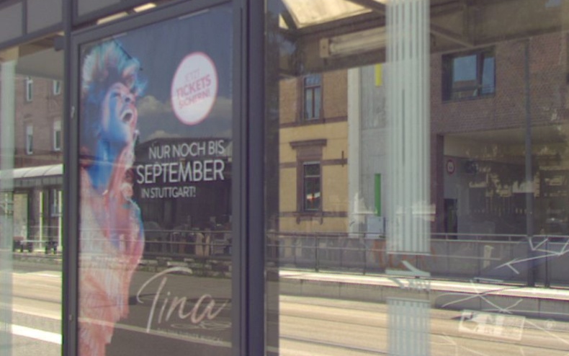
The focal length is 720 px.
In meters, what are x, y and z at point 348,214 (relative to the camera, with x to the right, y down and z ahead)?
(0.23, 0.13, 2.54)

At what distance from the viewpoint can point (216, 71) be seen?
3.00m

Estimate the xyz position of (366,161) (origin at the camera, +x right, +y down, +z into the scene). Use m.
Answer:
(0.28, -0.05, 2.46)

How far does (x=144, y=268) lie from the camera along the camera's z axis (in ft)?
61.5

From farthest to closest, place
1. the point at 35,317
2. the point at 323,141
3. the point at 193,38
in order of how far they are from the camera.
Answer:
the point at 35,317 → the point at 193,38 → the point at 323,141

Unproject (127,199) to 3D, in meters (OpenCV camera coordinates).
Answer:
(-0.73, 0.10, 3.34)

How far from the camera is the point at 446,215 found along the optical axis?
230cm

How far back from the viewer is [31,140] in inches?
1890

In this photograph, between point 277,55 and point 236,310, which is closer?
point 277,55

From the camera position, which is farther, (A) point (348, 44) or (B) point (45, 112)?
(B) point (45, 112)

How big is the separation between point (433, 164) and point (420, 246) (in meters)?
0.26

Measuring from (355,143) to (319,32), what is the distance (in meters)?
0.39

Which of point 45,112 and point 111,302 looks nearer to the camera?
point 111,302

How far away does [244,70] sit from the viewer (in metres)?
2.79

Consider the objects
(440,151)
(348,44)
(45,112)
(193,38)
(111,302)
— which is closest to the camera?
(440,151)

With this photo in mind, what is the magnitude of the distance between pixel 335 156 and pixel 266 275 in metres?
13.9

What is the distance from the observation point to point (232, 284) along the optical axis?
1588 cm

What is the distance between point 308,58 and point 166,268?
17.0 meters

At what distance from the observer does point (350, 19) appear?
255cm

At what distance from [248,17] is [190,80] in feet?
1.36

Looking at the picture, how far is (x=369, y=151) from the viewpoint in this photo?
2.47 meters

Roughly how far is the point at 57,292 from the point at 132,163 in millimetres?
13759

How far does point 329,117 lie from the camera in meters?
2.47
